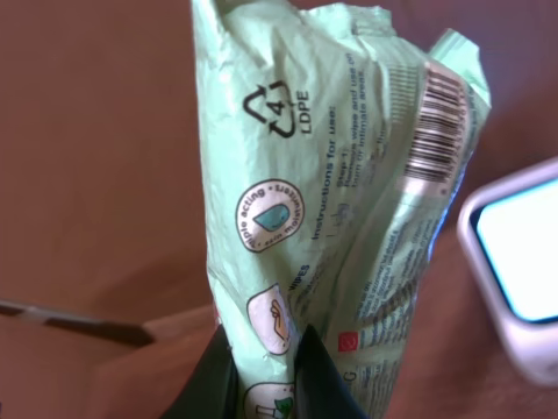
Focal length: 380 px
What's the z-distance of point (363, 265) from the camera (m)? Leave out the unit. 0.094
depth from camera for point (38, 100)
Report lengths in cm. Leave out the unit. 25.5
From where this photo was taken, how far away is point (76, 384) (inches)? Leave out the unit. 25.8
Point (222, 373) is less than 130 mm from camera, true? yes
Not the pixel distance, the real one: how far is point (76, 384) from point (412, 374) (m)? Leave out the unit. 0.599
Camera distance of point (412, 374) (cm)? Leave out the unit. 33.9
